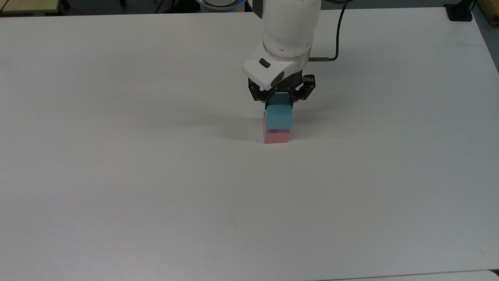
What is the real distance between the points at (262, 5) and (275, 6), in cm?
6.0
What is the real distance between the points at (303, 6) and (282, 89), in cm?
25.2
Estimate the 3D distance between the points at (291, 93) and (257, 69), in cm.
15.5
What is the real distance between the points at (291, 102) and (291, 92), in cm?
5.9
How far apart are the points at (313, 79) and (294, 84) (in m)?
0.063
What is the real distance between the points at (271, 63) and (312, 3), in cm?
13.0
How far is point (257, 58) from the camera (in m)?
0.603
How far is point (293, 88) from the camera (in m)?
0.726
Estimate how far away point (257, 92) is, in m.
0.736
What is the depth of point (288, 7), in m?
0.492
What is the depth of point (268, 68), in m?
0.594
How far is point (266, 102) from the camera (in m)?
0.775
